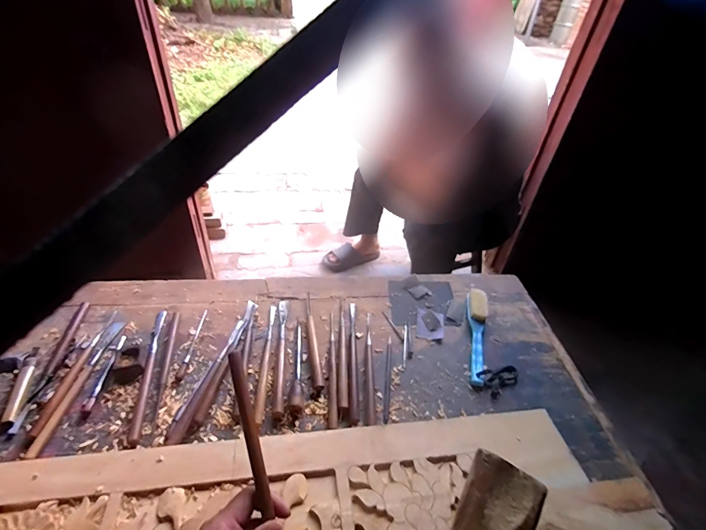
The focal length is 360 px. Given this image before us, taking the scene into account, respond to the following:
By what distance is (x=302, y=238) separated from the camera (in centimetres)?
180.0

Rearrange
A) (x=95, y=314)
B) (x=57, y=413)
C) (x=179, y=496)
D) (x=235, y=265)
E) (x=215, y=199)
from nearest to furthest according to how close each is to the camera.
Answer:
1. (x=179, y=496)
2. (x=57, y=413)
3. (x=95, y=314)
4. (x=235, y=265)
5. (x=215, y=199)

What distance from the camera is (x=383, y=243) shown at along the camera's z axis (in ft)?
5.656

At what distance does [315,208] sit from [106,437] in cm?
156.2

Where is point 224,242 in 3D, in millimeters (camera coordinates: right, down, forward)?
(-622, -109, 1723)

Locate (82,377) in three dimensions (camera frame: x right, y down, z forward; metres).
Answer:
(-0.471, 0.196, 0.622)

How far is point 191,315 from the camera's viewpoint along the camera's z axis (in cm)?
74.3

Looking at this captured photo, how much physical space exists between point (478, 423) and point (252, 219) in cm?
156.1

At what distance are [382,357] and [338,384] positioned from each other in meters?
0.106

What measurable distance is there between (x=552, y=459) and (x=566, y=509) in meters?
0.064

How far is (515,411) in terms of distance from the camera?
0.620 m

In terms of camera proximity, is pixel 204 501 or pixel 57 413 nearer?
pixel 204 501

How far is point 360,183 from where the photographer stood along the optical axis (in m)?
1.405

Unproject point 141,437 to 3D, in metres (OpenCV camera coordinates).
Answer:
(-0.329, 0.267, 0.561)

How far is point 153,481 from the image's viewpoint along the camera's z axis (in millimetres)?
475

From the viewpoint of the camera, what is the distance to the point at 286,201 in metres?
2.036

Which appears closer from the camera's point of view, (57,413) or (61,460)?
(61,460)

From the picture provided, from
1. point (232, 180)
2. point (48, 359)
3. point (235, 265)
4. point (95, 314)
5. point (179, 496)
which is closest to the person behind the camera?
point (179, 496)

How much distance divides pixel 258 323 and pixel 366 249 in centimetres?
96.7

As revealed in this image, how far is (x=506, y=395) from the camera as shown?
649 millimetres

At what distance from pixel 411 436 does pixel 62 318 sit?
707 mm

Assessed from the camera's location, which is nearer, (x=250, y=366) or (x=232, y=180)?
(x=250, y=366)

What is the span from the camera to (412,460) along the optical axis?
523 millimetres
